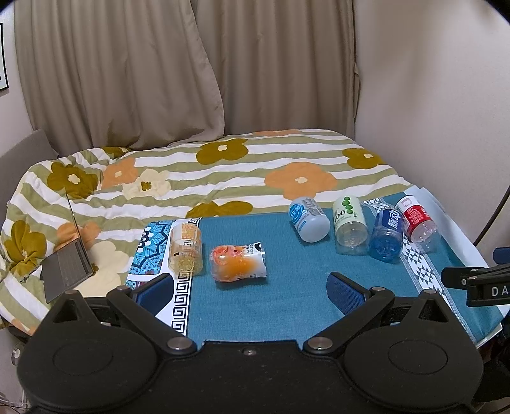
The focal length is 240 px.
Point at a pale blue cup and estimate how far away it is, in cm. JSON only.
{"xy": [309, 220], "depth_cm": 40.8}
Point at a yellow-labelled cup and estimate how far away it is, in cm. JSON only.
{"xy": [186, 250], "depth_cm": 37.5}
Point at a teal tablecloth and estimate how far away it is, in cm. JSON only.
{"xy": [287, 287], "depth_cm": 37.3}
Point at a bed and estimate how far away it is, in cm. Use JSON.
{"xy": [223, 172], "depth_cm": 102.6}
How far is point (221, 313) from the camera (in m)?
0.34
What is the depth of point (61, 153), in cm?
125.0
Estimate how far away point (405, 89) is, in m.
0.84
